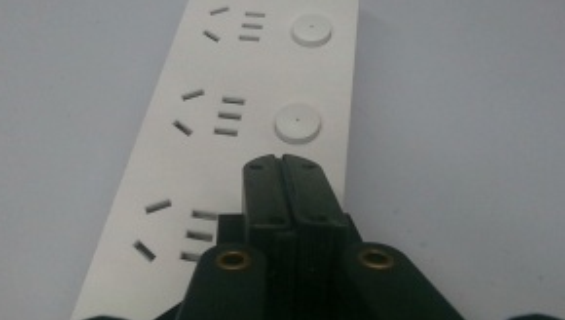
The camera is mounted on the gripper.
Operator: Hey, which is nearer the camera, the spot at pixel column 540, row 63 or the spot at pixel column 548, row 190?
Robot: the spot at pixel column 548, row 190
Operator: Hey, which is nearer the camera, the spot at pixel column 45, row 280 or the spot at pixel column 482, row 77?
Robot: the spot at pixel column 45, row 280
Operator: Hey, which is nearer the camera, the spot at pixel column 32, row 28 or the spot at pixel column 402, row 268?
Robot: the spot at pixel column 402, row 268
Operator: For this image, determine the depth of the spot at pixel column 22, row 168. Answer in cm.
Robot: 16.1 centimeters
Operator: How far is the spot at pixel column 540, row 63 to the spot at pixel column 402, row 268 in cm?
Robot: 17.0 centimeters
Operator: Estimate the real-world distance between the spot at pixel column 45, row 280 and the spot at pixel column 22, row 168. Answer in cm.
Robot: 5.0 centimeters
Operator: Find the real distance, not the image one, between the spot at pixel column 32, row 28 and the spot at pixel column 482, row 77. Answer in cm.
Robot: 21.5 centimeters
